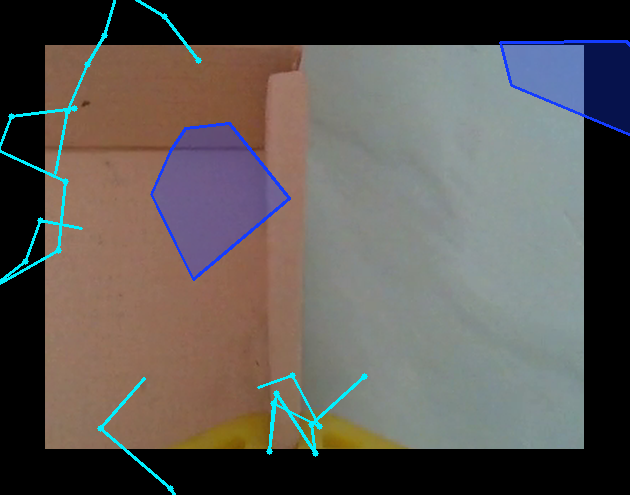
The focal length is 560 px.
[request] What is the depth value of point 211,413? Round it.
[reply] around 12 centimetres
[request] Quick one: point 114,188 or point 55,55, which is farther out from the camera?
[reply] point 114,188
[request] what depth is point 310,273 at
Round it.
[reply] around 13 centimetres
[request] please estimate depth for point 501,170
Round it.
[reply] around 14 centimetres
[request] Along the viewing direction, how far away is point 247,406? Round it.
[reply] around 12 centimetres
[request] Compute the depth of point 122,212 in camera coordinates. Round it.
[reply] around 13 centimetres
